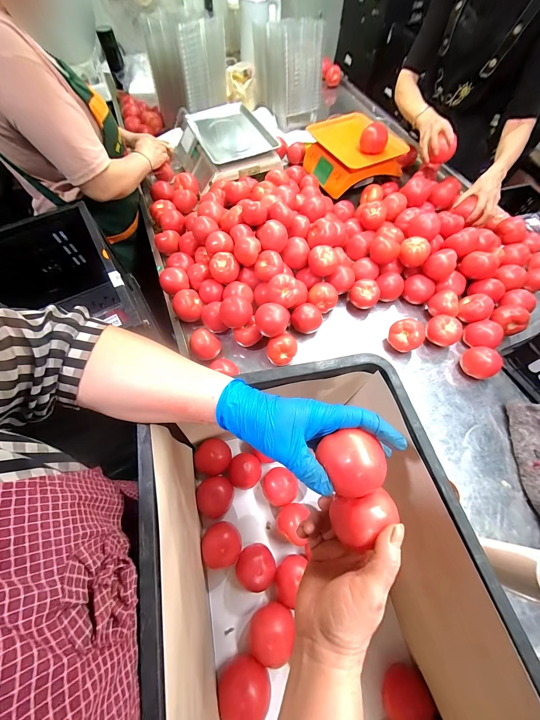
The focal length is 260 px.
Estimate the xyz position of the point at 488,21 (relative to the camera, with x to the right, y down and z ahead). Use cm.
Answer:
(57.4, -88.6, 68.9)

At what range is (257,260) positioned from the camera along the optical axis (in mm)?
650

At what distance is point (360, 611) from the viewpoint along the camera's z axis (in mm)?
207

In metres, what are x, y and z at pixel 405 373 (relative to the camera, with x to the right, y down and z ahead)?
(0.325, 0.032, 0.632)

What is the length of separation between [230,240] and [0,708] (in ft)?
2.345

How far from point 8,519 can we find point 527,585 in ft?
1.830

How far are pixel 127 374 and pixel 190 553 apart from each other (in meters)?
0.273

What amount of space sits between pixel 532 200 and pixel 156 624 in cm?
209.7

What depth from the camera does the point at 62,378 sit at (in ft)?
0.830

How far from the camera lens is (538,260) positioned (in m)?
0.721

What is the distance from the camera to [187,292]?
654mm

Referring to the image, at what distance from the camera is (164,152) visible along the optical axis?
835 mm

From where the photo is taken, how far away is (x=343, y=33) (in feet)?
4.458

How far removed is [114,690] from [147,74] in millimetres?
1806

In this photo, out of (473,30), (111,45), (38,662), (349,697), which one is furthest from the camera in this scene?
(111,45)

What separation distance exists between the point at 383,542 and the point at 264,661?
316 mm

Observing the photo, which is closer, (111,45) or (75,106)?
(75,106)

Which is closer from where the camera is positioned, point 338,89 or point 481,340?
point 481,340

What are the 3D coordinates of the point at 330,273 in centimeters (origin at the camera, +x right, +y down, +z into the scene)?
(15.2, -21.8, 66.4)

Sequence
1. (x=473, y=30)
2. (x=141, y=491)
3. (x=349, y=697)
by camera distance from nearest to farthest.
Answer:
(x=349, y=697), (x=141, y=491), (x=473, y=30)

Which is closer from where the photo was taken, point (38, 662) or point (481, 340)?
point (38, 662)

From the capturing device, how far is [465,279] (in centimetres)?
68.4

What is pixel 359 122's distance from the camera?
3.012 feet
